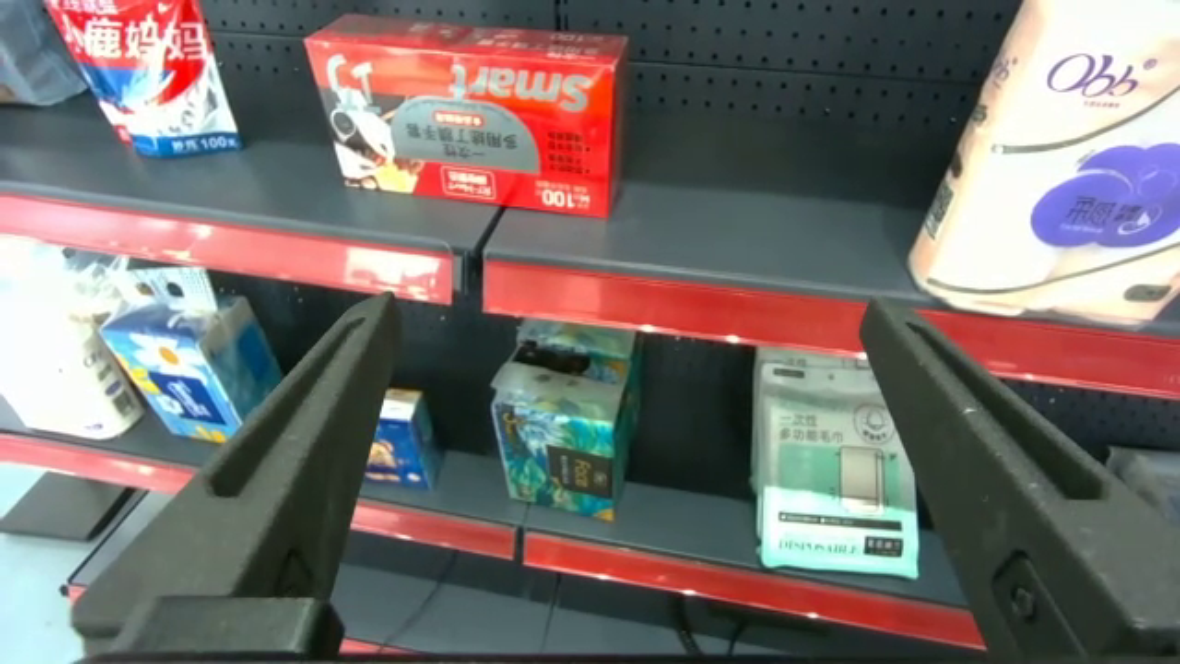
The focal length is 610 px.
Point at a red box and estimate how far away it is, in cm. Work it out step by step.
Pixel: (476, 109)
Endpoints: (325, 103), (619, 127)
Apparent size = √((619 - 325)² + (127 - 103)²) = 295 px
Actual size ≈ 22.9 cm
Depth = focal length × actual size / apparent size = 610 × 22.9 / 295 = 47.4 cm
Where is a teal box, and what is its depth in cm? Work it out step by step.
Pixel: (194, 356)
Endpoints: (143, 397), (256, 319)
Apparent size = √((256 - 143)² + (397 - 319)²) = 137 px
Actual size ≈ 16.0 cm
Depth = focal length × actual size / apparent size = 610 × 16.0 / 137 = 71.2 cm
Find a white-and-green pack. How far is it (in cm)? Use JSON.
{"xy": [834, 473], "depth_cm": 68.8}
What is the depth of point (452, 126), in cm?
46.1
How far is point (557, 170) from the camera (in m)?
0.47
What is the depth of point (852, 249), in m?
0.46
